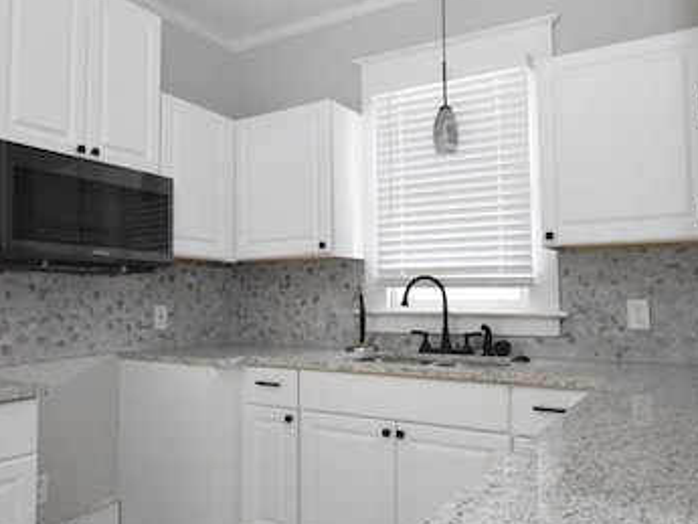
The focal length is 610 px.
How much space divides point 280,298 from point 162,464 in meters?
1.08

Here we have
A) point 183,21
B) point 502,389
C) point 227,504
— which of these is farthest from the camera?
point 183,21

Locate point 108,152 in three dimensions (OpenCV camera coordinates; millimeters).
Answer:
(-959, -434, 2431)

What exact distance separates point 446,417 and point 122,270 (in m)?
1.48

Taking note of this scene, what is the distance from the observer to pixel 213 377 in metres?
2.56

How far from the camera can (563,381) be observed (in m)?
1.99

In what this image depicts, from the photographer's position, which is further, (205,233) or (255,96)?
(255,96)

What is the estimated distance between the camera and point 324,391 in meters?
2.48

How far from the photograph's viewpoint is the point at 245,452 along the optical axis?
2.67 m

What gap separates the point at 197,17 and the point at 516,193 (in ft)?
6.41

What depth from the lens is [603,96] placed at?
7.32 ft

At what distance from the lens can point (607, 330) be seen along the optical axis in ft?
8.15

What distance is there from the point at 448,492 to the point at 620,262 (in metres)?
1.16

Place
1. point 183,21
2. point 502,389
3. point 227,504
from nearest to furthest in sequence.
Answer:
1. point 502,389
2. point 227,504
3. point 183,21

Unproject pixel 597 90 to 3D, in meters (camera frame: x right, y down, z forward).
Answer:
(0.92, -0.63, 2.24)

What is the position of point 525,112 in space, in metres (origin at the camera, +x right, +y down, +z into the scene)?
(0.79, -0.67, 2.74)

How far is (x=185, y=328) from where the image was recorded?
3.24 metres

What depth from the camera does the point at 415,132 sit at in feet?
9.95

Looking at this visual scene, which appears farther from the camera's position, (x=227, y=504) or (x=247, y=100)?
(x=247, y=100)

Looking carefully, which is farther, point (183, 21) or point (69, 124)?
point (183, 21)

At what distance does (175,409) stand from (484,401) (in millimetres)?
1354

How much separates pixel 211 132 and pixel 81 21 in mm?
808

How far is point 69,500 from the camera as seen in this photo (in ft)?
8.56
